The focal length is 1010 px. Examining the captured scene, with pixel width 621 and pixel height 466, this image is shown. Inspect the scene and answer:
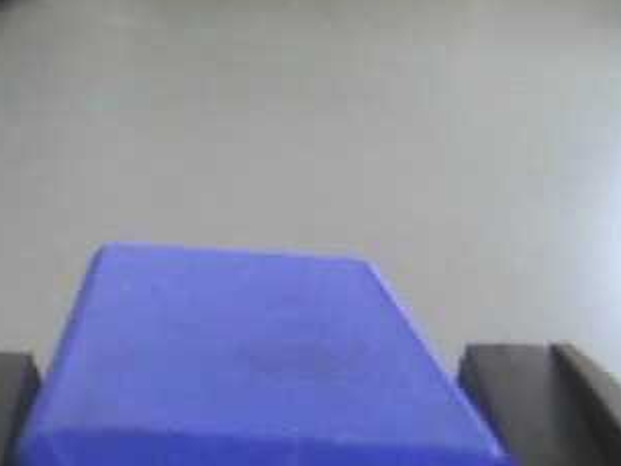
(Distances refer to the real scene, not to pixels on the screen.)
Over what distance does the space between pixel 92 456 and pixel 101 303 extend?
0.082ft

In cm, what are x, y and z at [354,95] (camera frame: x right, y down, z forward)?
(11.5, -36.7, 264.4)

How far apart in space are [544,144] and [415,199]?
462 mm

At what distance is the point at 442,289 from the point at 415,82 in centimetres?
98.5

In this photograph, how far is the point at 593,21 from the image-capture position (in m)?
3.268

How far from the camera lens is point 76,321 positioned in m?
0.103

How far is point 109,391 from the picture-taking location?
0.090 metres

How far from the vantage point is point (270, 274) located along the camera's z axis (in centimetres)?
11.6

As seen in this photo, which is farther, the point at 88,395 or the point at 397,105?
the point at 397,105

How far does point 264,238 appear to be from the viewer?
79.37 inches

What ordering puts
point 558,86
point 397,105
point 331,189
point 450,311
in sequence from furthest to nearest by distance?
point 558,86 > point 397,105 > point 331,189 > point 450,311

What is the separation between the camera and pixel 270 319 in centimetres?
10.5

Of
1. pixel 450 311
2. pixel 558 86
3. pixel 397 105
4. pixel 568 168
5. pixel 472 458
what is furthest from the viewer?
pixel 558 86

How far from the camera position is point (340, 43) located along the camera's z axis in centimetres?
296.5

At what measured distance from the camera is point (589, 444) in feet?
0.324

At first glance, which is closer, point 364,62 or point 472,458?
point 472,458

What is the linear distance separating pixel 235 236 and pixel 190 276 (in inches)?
75.04

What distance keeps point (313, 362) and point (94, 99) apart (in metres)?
2.498

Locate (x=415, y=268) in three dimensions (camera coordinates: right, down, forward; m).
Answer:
(0.201, 0.067, 1.962)

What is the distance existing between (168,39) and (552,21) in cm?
125.3

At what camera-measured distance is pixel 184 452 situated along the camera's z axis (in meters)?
0.084

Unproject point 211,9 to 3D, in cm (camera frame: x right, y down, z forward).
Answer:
(-31.7, -71.8, 314.2)
